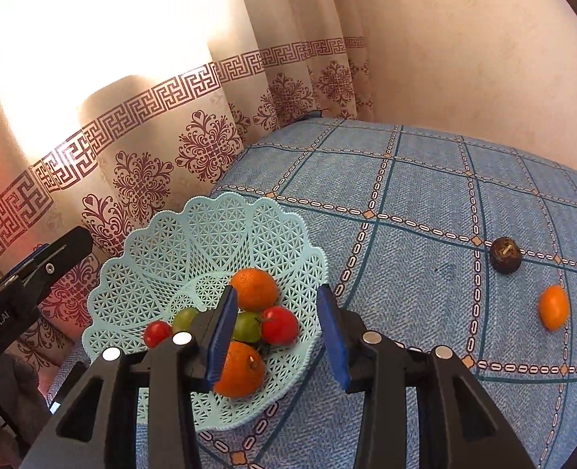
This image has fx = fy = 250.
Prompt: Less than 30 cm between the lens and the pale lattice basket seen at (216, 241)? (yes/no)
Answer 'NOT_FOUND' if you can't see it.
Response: yes

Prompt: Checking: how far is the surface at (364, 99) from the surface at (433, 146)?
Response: 71.9 cm

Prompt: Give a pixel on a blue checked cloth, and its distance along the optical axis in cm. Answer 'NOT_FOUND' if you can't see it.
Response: (419, 173), 29.0 cm

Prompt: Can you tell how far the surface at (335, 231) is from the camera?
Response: 25.3 cm

